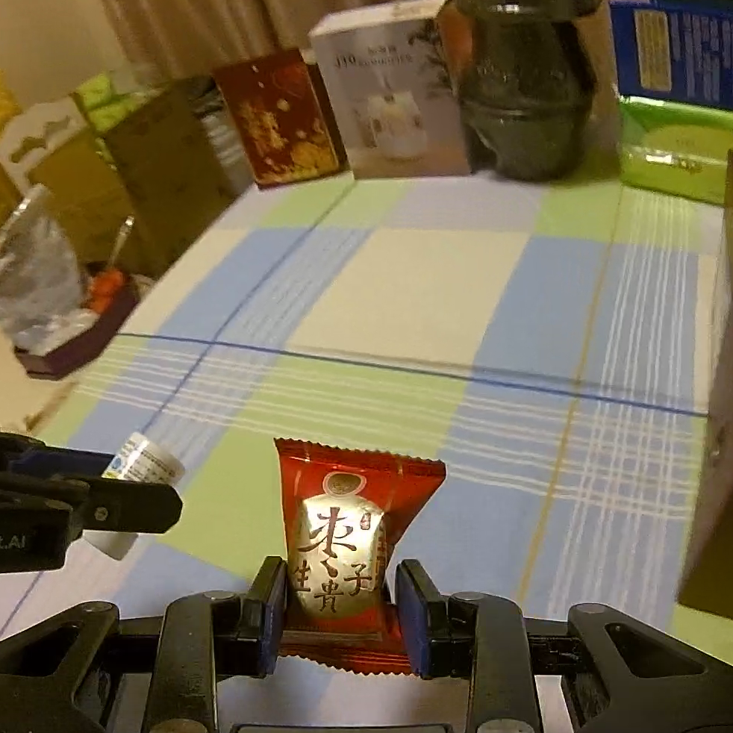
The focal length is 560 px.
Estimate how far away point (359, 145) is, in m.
0.53
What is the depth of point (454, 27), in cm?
40.3
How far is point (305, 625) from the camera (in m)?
0.13
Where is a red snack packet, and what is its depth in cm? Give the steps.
Position in the image: (348, 506)
Endpoints: (332, 665), (361, 451)
Size in pixels = √((361 - 332)² + (665 - 451)²) = 216 px
Real size ≈ 5.5 cm
Distance = focal length · real size / size in pixels = 560 · 5.5 / 216 = 14.3 cm
